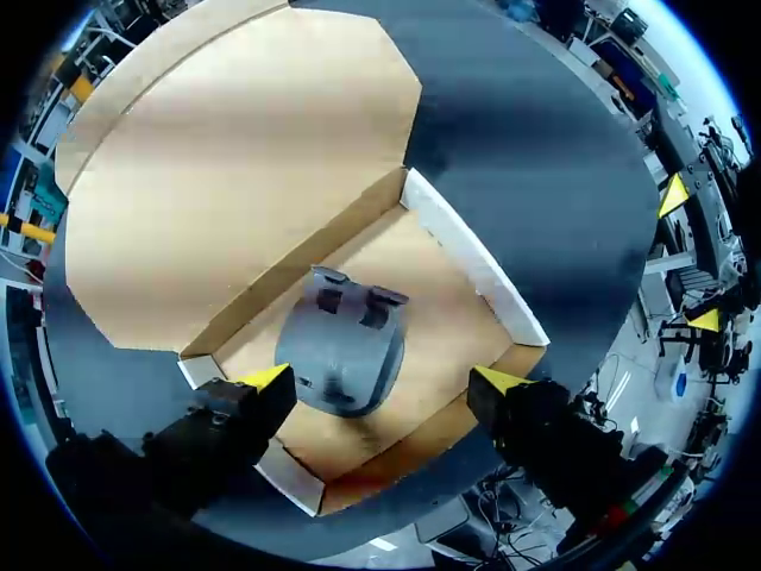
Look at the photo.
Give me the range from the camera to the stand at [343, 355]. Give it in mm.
I'd estimate 137mm.
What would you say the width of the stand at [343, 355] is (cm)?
I'd estimate 7.8cm.
